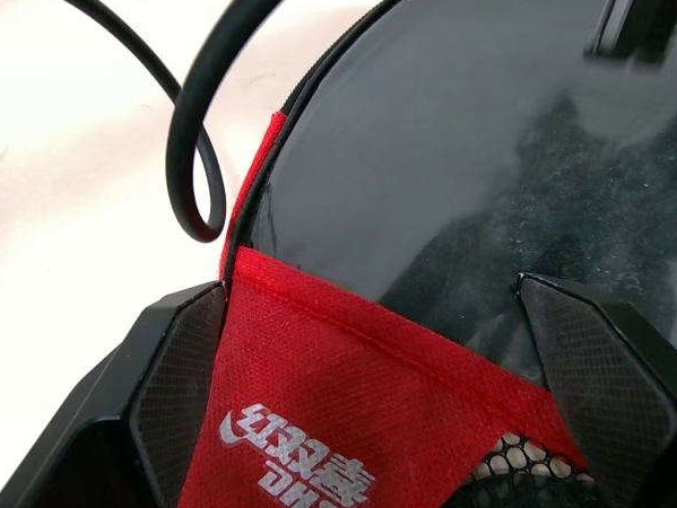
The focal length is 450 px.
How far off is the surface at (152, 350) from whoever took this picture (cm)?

The depth is 6.7 centimeters.

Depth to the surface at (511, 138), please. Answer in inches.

Looks like 4.7 inches.

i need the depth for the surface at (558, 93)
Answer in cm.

Its depth is about 11.9 centimeters.

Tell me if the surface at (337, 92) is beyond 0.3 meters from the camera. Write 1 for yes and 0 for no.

0

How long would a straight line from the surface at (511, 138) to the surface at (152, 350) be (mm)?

It comes to 101 millimeters.

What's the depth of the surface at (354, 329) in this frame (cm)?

I'd say 10.4 centimeters.

